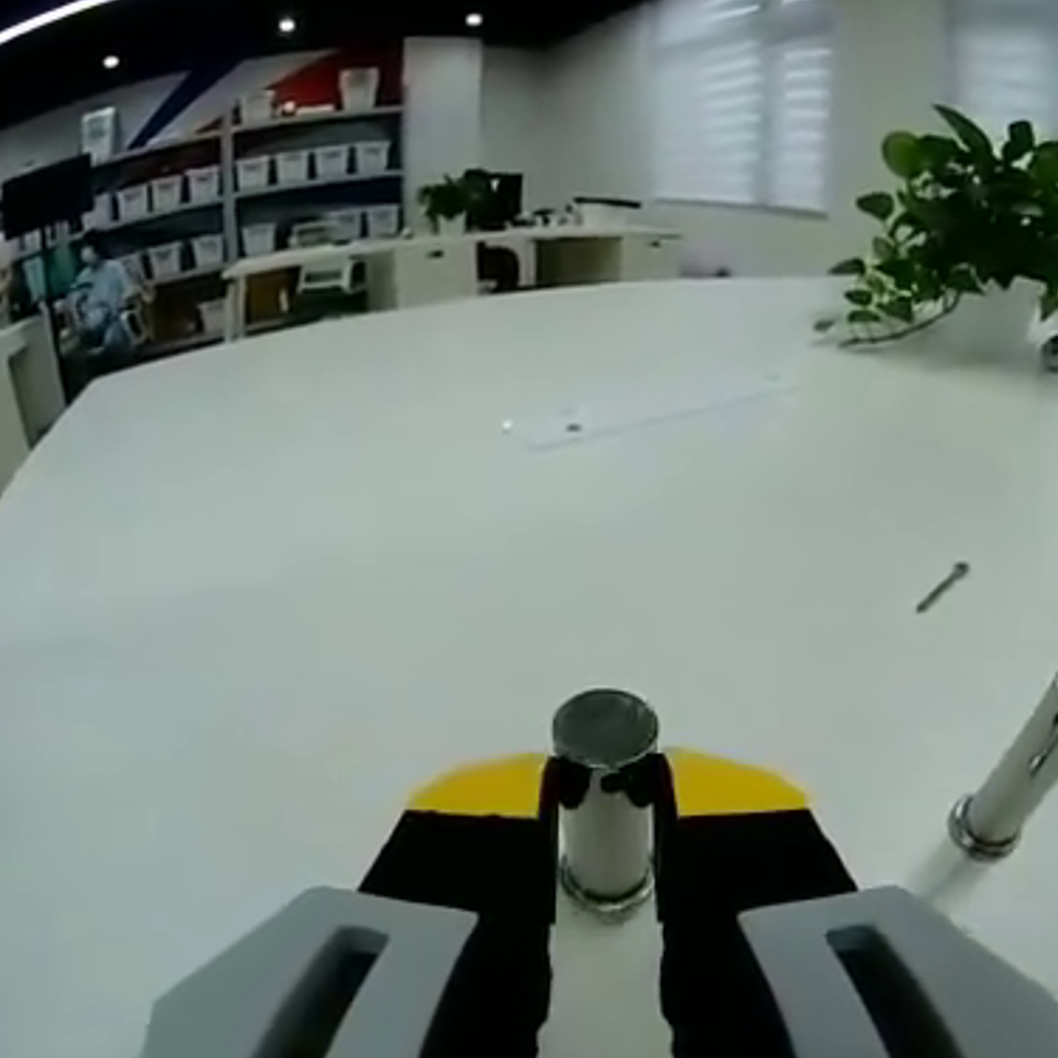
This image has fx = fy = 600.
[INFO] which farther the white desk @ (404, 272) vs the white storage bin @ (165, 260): The white storage bin
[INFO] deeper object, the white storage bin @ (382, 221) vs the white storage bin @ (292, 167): The white storage bin @ (382, 221)
